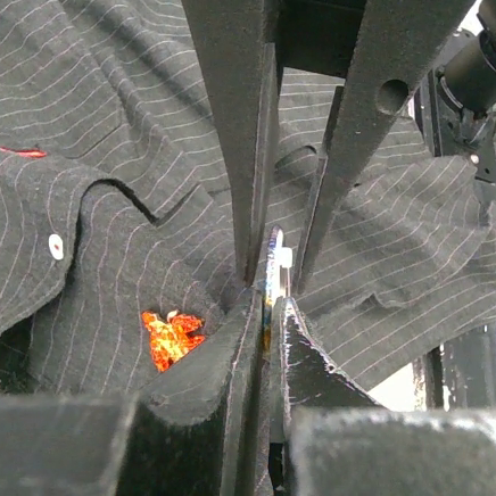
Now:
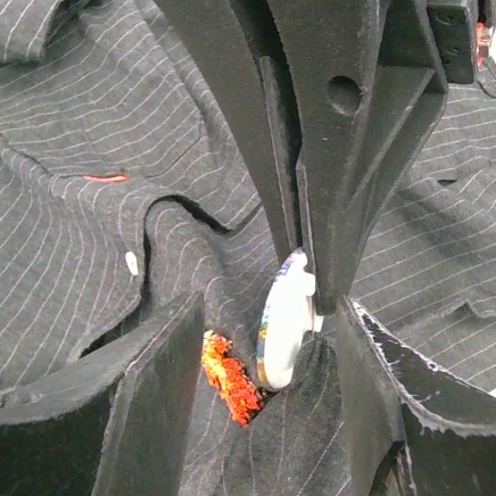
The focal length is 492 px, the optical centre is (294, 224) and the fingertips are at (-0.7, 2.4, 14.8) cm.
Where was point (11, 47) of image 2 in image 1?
out of view
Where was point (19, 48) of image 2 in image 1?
out of view
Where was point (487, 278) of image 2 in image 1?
[389, 271]
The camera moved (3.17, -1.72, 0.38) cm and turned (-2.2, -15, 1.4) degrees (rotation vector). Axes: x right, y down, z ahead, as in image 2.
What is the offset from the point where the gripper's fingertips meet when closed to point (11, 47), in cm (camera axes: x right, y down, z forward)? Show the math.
In image 1: out of view, so can't triangulate
Depth ≈ 30.7 cm
Right of the camera ≈ -17.8 cm
Down from the camera ≈ -11.2 cm
Offset = (right, down, depth) - fingertips = (-17.8, -11.2, 30.7) - (-0.7, 2.4, 14.8) = (-17.1, -13.6, 15.9) cm
If I closed now, would that point be between the fingertips? no
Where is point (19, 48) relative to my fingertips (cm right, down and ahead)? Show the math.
In image 1: out of view, so can't triangulate
Depth ≈ 30.8 cm
Right of the camera ≈ -17.4 cm
Down from the camera ≈ -11.2 cm
Offset = (right, down, depth) - fingertips = (-17.4, -11.2, 30.8) - (-0.7, 2.4, 14.8) = (-16.7, -13.6, 16.0) cm
If I closed now, would that point be between the fingertips? no
